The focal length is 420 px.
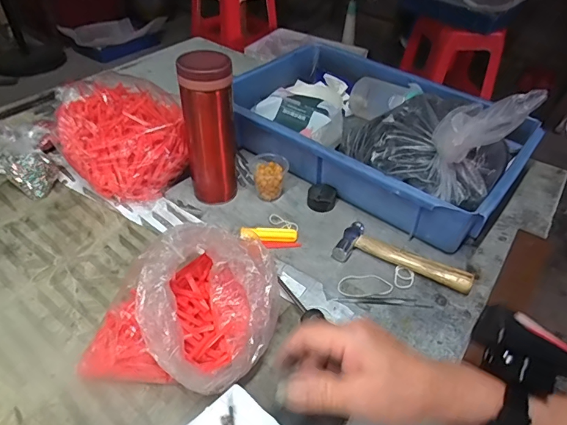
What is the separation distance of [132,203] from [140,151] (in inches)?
2.81

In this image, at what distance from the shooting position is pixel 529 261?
1.324 metres

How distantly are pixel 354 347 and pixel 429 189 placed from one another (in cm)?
26.4

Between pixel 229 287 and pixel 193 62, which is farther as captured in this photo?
pixel 193 62

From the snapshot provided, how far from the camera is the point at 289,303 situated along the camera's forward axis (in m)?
0.451

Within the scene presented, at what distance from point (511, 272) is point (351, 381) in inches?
48.50

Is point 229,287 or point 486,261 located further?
point 486,261

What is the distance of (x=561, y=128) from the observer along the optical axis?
6.527 ft

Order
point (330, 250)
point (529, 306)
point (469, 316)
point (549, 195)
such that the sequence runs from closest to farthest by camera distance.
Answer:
1. point (469, 316)
2. point (330, 250)
3. point (549, 195)
4. point (529, 306)

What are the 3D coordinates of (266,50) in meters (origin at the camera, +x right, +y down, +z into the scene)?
(-0.080, -0.783, 2.057)

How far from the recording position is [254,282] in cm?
41.1

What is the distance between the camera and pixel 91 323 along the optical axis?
0.430 metres

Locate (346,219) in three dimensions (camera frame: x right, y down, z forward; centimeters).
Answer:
(8.3, 0.9, 55.2)

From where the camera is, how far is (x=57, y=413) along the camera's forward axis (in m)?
0.369

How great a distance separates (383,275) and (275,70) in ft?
1.513

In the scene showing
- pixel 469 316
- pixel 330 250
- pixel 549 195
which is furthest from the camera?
pixel 549 195

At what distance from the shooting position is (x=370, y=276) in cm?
48.5

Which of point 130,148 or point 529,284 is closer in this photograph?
point 130,148

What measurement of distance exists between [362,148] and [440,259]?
17.1cm

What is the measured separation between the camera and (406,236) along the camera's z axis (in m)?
0.535

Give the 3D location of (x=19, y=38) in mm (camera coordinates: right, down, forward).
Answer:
(-1406, -930, 2326)

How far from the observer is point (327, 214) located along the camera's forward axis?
1.854 ft

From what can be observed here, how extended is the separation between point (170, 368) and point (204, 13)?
2230 mm
